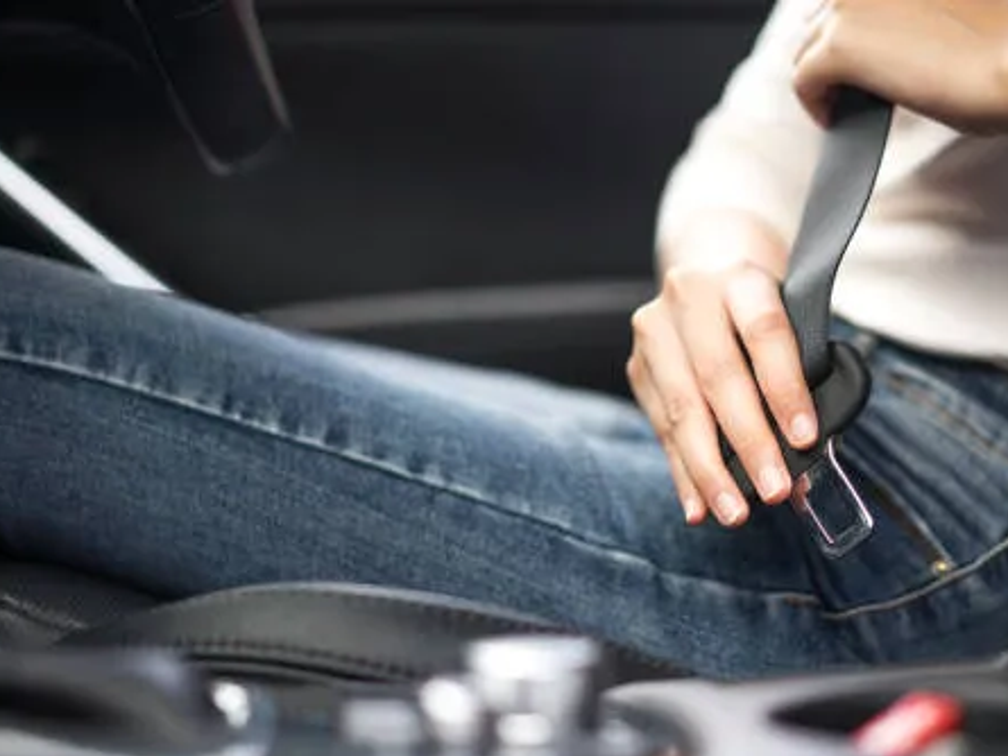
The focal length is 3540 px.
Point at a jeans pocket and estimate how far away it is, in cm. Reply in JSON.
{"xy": [941, 571], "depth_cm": 140.3}
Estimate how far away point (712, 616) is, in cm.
139.6
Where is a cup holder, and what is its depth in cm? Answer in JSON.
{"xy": [975, 725], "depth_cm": 112.5}
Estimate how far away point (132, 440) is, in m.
1.369
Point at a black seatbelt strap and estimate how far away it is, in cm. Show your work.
Location: (816, 318)
Edges: (821, 548), (848, 87)
Span in pixels = √((848 − 821)² + (548 − 87)²) = 462 px
Actual span ≈ 17.9 cm
Distance from the camera = focal length × actual span ÷ span in pixels = 3540 × 17.9 ÷ 462 = 137.2 cm
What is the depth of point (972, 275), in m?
1.425
